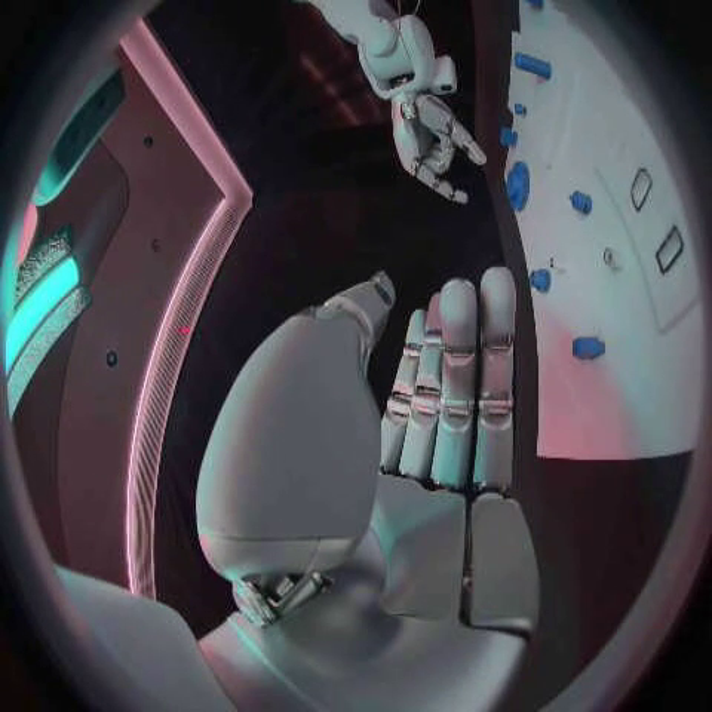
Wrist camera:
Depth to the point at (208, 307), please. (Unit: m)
1.12 m

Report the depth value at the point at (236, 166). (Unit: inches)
45 in

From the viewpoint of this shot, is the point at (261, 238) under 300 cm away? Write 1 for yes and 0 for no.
1

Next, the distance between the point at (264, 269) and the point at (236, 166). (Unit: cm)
90 cm

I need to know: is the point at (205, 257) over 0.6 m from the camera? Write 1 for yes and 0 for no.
1

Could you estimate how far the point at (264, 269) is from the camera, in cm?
107 cm

